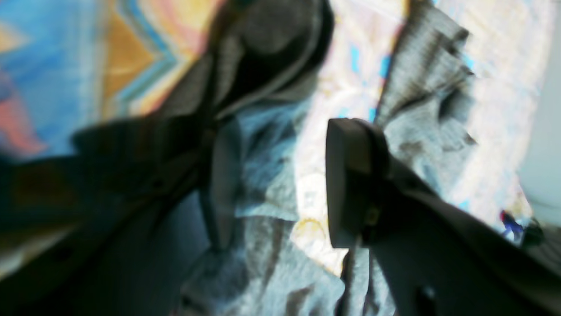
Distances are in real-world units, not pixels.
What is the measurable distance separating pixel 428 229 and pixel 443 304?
0.017 metres

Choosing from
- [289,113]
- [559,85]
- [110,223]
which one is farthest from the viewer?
[559,85]

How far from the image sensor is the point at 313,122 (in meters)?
0.160

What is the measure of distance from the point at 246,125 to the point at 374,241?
0.070m

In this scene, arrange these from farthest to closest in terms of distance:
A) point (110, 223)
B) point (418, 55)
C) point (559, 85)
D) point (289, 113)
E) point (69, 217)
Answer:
point (559, 85) → point (418, 55) → point (289, 113) → point (69, 217) → point (110, 223)

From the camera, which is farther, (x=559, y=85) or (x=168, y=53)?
(x=559, y=85)

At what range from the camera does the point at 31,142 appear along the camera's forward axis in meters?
0.083

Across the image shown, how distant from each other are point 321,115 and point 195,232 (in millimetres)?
96

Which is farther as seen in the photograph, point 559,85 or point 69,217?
point 559,85

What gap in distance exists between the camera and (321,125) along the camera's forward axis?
16.6 centimetres

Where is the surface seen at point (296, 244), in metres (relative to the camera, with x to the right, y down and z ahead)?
(0.009, 0.049, 0.171)

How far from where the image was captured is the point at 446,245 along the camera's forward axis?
0.065 m

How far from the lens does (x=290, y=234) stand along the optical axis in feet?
0.546

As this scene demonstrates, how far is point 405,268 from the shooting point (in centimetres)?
8.0

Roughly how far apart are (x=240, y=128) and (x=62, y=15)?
66 mm

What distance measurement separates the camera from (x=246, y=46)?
0.385ft

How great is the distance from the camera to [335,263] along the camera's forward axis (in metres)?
0.210

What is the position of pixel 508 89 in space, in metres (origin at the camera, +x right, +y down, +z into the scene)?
(0.353, -0.107, 0.452)

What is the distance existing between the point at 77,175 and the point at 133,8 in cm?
5.2

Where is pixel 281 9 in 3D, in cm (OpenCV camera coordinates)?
(0.1, -5.5, 11.3)

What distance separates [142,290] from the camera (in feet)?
0.235

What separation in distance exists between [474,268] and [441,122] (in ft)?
0.737

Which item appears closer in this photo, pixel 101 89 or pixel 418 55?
pixel 101 89
